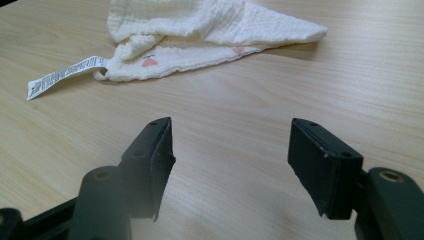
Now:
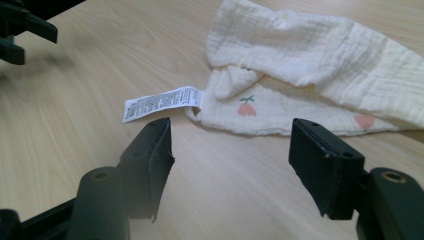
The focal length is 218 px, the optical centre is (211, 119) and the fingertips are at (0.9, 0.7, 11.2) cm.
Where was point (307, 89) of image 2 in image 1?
[196, 41]
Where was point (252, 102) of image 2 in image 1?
[153, 56]
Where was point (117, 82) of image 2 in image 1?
[17, 73]
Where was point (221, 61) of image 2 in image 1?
[123, 35]
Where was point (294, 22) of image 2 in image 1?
out of view
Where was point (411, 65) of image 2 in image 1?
[261, 13]
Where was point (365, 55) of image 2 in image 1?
[231, 11]
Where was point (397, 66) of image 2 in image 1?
[253, 15]
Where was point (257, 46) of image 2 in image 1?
[152, 19]
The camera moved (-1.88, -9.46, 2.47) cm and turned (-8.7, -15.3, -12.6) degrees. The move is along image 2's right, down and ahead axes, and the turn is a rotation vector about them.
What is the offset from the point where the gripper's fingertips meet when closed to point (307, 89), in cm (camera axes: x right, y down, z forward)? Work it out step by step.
Match in image 1: (196, 41)
Lens distortion: small
Corrected for the turn = (196, 41) rotated by (8.7, 15.3, 12.6) degrees = (279, 3)
Disparity in y = 3 − 89 = -86 px
Pixels from centre = 3 − 119 = -116 px
Depth = (focal length × move down − pixels from centre × move ahead) ÷ disparity = (218 × (-9.46) − (-116) × 2.47) ÷ (-86) = (-2062.28 − (-286.52)) ÷ (-86) = -1775.76 ÷ (-86) = 20.6 cm
Right of the camera = (x − centre x) × depth ÷ focal length = (307 − 211) × 20.6 ÷ 218 = 9.1 cm
Down from the camera = (y − centre y) × depth ÷ focal length = (89 − 119) × 20.6 ÷ 218 = -2.8 cm
From the fingertips = (right, down, depth) − fingertips = (9.1, -2.8, 20.6) − (0.9, 0.7, 11.2) = (8.2, -3.5, 9.4) cm
Between the fingers? no
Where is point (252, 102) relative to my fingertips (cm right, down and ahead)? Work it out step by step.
Match in image 1: (153, 56)
Lens distortion: small
Corrected for the turn = (153, 56) rotated by (8.7, 15.3, 12.6) degrees = (230, 15)
Disparity in y = 15 − 102 = -87 px
Pixels from centre = 15 − 119 = -104 px
Depth = (focal length × move down − pixels from centre × move ahead) ÷ disparity = (218 × (-9.46) − (-104) × 2.47) ÷ (-87) = (-2062.28 − (-256.88)) ÷ (-87) = -1805.4 ÷ (-87) = 20.8 cm
Right of the camera = (x − centre x) × depth ÷ focal length = (252 − 211) × 20.8 ÷ 218 = 3.9 cm
Down from the camera = (y − centre y) × depth ÷ focal length = (102 − 119) × 20.8 ÷ 218 = -1.6 cm
From the fingertips = (right, down, depth) − fingertips = (3.9, -1.6, 20.8) − (0.9, 0.7, 11.2) = (3.0, -2.3, 9.6) cm
Between the fingers? no
